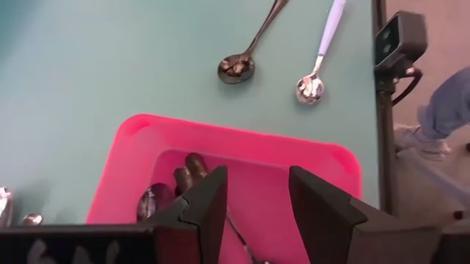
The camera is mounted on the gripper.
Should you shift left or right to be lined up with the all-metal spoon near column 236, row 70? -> left
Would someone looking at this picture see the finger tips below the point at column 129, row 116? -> yes
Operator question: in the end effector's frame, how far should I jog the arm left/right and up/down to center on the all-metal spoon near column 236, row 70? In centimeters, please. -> left 1.2 centimeters; up 3.2 centimeters
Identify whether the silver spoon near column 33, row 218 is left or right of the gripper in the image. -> left
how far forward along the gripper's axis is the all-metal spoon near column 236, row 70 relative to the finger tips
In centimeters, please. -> 17.7 centimeters
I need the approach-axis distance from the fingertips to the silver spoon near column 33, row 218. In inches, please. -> 3.1 inches
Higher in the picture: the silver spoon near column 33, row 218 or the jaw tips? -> the jaw tips
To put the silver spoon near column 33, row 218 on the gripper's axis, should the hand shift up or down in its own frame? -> down
